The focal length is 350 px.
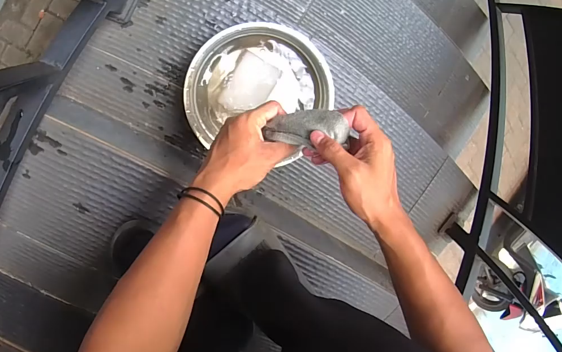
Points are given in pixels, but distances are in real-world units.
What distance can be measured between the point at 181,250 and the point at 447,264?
2193 mm

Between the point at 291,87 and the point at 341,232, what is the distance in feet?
1.075

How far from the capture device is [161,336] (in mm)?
271

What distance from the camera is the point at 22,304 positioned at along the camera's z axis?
419 millimetres

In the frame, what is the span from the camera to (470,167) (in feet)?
6.193

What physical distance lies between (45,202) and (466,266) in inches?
32.54

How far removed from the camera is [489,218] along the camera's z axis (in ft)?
2.318

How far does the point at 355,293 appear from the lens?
608mm

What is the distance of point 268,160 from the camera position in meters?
0.370

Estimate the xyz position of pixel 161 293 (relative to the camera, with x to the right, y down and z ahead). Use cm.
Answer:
(-10.4, 10.4, 28.3)

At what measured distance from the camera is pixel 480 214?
717 mm

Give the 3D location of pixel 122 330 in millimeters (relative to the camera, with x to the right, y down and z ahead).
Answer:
(-131, 130, 251)

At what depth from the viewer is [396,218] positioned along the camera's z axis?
13.37 inches

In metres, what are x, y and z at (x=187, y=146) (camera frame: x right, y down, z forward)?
(-0.165, -0.054, 0.609)

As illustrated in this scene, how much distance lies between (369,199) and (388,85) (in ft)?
1.852

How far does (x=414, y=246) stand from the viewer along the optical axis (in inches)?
13.07

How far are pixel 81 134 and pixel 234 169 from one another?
0.228 m

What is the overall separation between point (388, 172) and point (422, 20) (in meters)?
0.633
